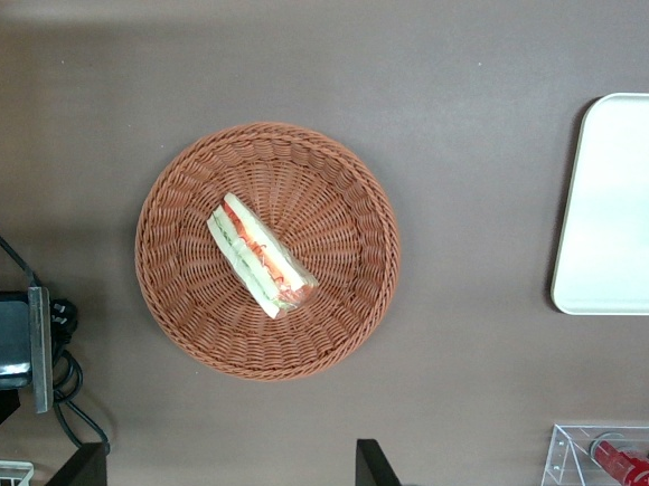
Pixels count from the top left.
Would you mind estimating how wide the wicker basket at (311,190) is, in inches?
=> 11.4
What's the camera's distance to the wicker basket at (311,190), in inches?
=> 19.7
